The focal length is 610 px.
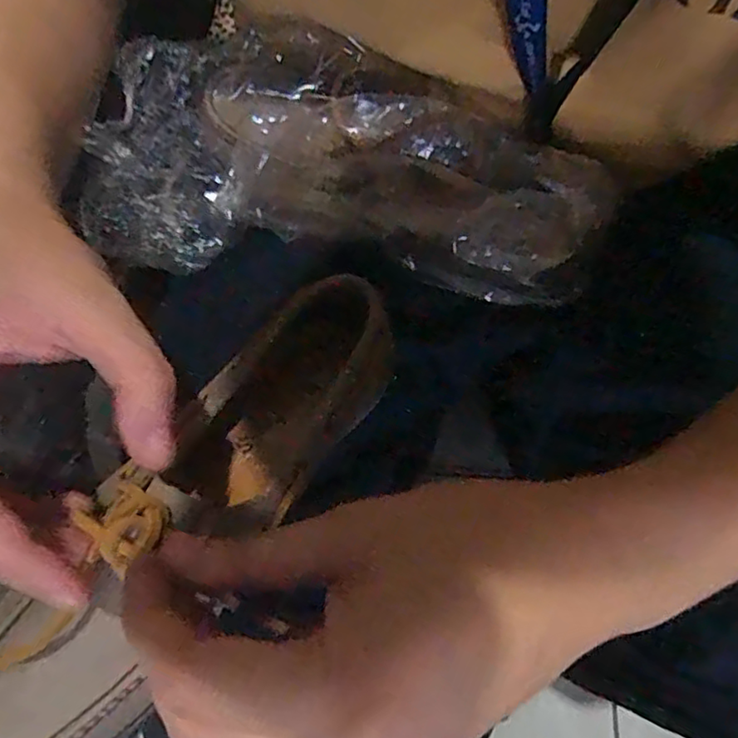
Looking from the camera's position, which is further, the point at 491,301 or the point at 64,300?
the point at 491,301

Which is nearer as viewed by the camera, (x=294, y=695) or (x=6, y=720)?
(x=294, y=695)

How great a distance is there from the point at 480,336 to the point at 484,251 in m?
0.053

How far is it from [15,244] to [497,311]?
0.266 metres

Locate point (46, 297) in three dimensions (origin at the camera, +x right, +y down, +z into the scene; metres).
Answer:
(-0.111, -0.025, 0.211)

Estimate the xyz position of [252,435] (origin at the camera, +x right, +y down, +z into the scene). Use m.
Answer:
(-0.058, 0.033, 0.302)

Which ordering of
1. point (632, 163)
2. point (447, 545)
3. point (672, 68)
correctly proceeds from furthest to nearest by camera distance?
point (632, 163) > point (672, 68) > point (447, 545)

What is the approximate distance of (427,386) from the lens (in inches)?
15.59

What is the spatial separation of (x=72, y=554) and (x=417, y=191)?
10.22 inches

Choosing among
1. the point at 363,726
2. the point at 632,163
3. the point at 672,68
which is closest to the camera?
the point at 363,726

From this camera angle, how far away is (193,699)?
154 millimetres

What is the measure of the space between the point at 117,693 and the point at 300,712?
0.126 meters

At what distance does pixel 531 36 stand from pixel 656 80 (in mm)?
75

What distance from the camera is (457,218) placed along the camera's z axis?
0.367 m

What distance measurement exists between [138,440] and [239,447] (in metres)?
0.101

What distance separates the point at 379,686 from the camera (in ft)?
0.479

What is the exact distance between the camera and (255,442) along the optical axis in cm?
30.1

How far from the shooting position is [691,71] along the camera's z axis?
29.7 centimetres

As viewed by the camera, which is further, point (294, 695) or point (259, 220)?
point (259, 220)

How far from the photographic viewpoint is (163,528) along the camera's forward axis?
0.216m

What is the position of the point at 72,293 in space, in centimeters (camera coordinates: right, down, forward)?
(-10.4, -2.6, 21.6)

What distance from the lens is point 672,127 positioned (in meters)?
0.324

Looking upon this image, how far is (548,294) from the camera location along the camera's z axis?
1.231ft
